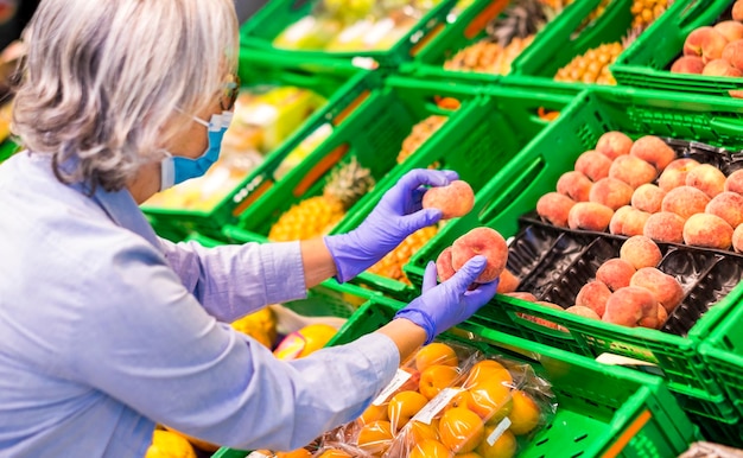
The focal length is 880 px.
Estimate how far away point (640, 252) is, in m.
2.441
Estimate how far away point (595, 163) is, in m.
2.875
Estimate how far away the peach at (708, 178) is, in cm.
257.0
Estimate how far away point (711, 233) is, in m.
2.369
